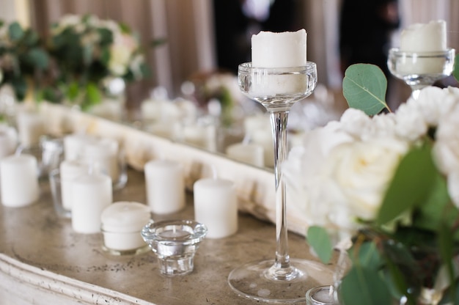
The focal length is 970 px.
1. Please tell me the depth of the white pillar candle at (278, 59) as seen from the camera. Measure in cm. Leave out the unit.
103.3
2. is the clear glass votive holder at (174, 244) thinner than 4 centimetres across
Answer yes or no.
no
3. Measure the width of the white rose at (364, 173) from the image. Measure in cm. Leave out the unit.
7.6
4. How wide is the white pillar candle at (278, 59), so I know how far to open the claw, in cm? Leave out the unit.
5.8
